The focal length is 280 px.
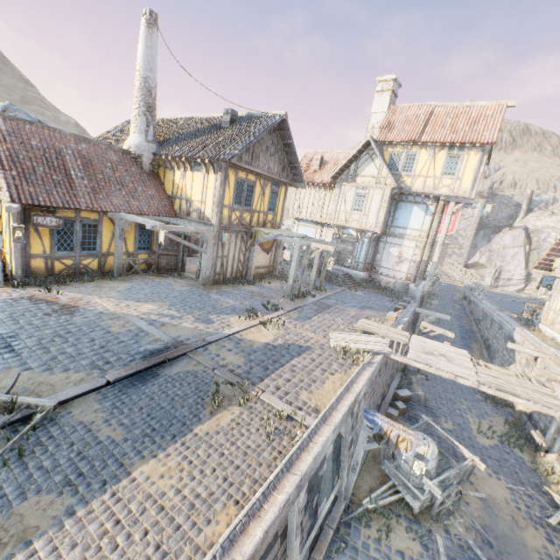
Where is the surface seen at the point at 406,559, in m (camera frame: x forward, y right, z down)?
(6.70, 3.02, 6.68)

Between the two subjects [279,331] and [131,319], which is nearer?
[131,319]

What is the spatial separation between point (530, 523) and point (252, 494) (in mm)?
9485

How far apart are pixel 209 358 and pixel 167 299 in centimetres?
465

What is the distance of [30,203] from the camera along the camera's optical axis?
31.3 ft

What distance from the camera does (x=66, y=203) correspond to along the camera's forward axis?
10.5 m

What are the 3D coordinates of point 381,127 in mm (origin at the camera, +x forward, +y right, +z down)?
(19391, 6999, -10574)

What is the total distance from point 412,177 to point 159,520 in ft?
67.0

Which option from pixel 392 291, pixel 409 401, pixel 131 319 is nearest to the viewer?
pixel 131 319

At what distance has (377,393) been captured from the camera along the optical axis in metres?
10.8

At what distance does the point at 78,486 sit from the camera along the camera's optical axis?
3916 millimetres

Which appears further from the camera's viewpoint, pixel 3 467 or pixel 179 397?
pixel 179 397

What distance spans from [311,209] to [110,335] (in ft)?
62.2

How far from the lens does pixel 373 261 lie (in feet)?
68.3

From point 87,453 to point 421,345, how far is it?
10.4m

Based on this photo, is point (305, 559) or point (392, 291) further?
point (392, 291)

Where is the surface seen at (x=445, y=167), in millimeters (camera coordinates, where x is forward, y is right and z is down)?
(17344, 10271, -6965)

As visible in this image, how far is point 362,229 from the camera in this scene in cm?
2008

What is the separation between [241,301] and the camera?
1260 centimetres

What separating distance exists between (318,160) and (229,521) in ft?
79.3

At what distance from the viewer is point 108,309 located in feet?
31.1

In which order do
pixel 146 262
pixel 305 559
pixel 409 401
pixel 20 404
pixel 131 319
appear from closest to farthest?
pixel 20 404 → pixel 305 559 → pixel 131 319 → pixel 409 401 → pixel 146 262

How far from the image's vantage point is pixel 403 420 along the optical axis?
1170 centimetres
